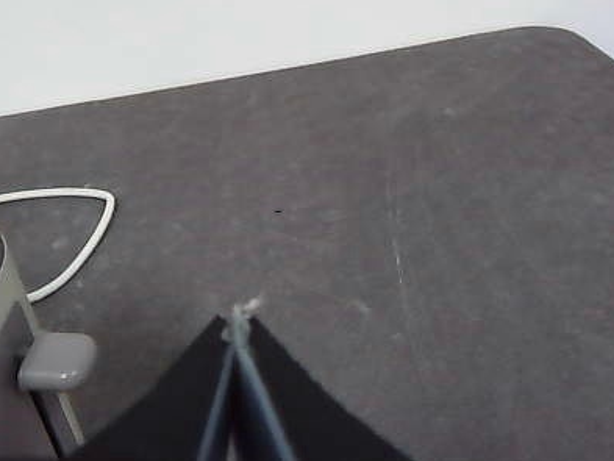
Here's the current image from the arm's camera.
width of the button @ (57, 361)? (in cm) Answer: about 3.1 cm
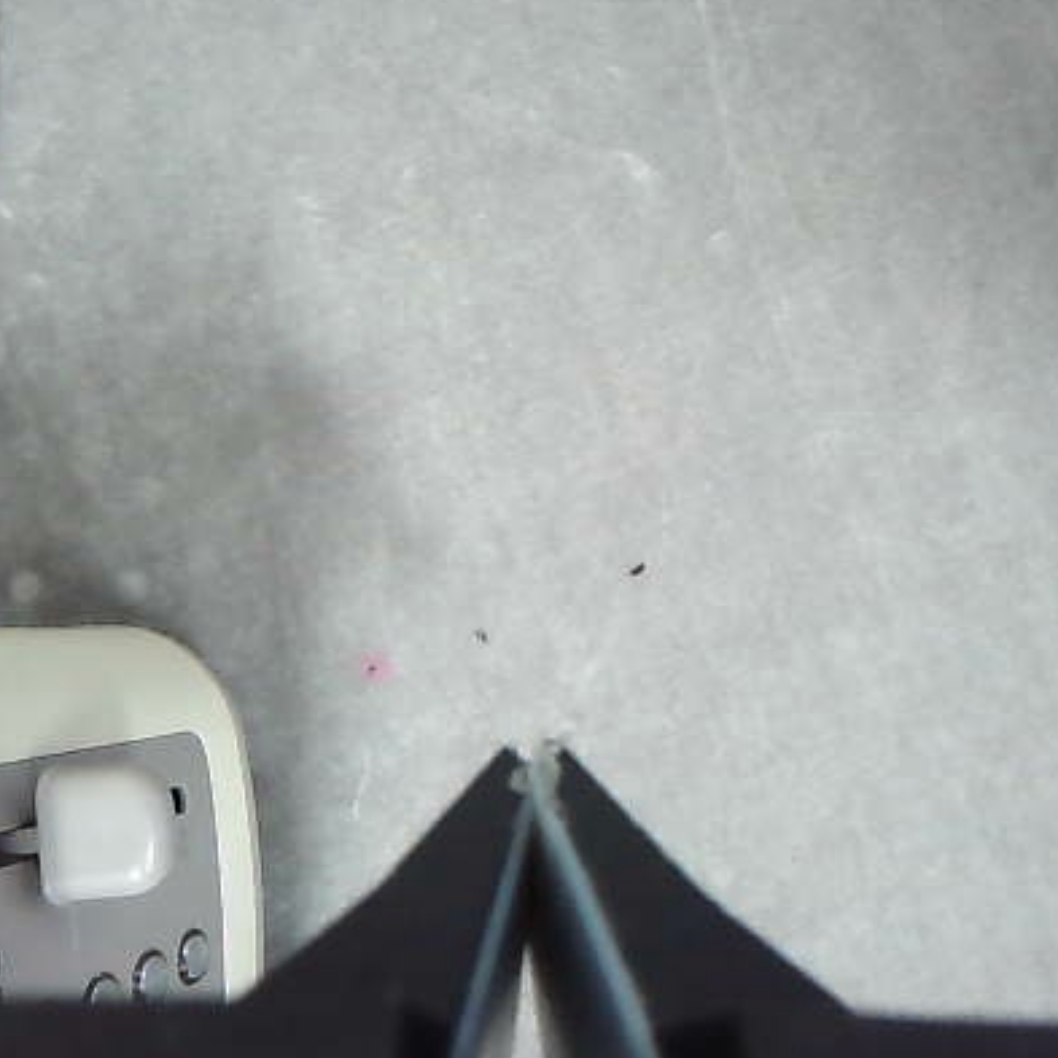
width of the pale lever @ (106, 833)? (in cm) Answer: about 2.8 cm
